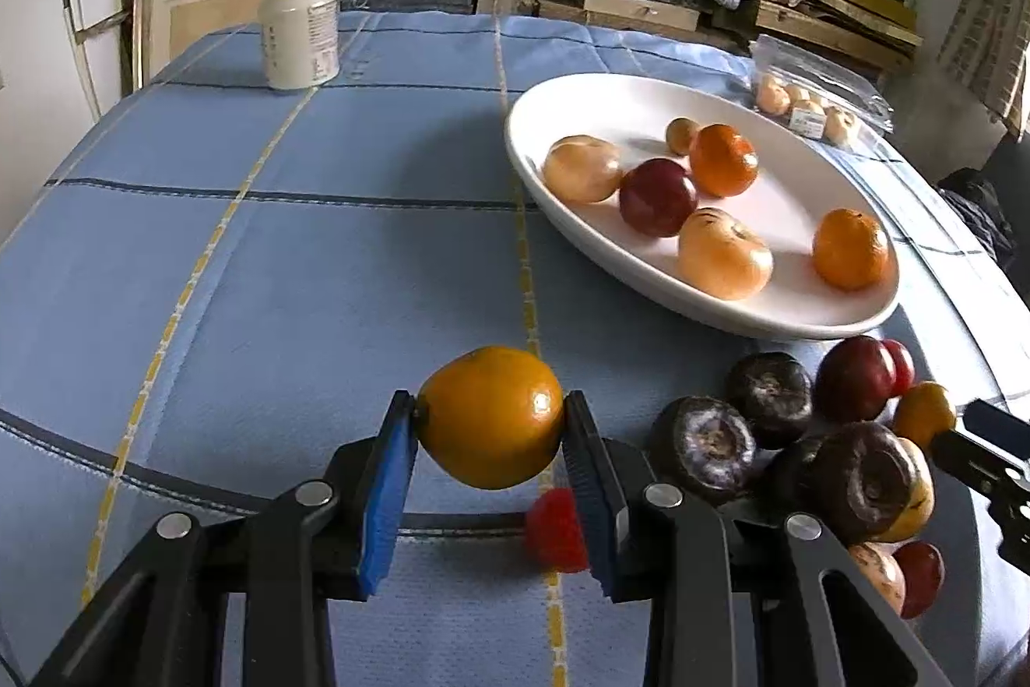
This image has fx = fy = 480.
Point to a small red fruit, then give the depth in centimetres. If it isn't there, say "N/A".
<555, 530>, 12.4 cm
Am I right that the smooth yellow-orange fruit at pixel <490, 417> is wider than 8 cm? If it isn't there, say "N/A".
No.
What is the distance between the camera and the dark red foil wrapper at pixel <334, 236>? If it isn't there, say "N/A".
N/A
